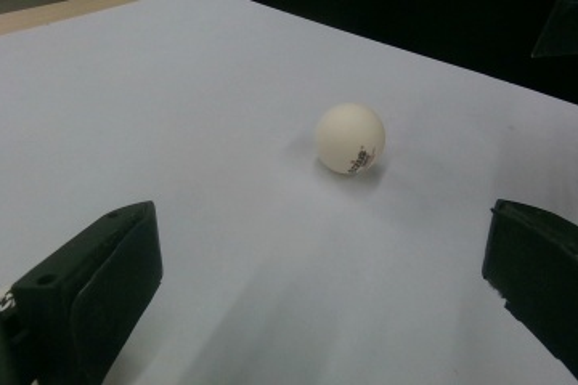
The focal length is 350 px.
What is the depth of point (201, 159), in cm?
20.3
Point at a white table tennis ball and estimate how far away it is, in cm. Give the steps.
Pixel: (350, 130)
Endpoints: (350, 103), (350, 174)
Size in the image = 174 - 103 = 71 px
Real size ≈ 3.8 cm
Depth = focal length × real size / size in the image = 350 × 3.8 / 71 = 18.7 cm
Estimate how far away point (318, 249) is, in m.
0.17
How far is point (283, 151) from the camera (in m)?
0.22
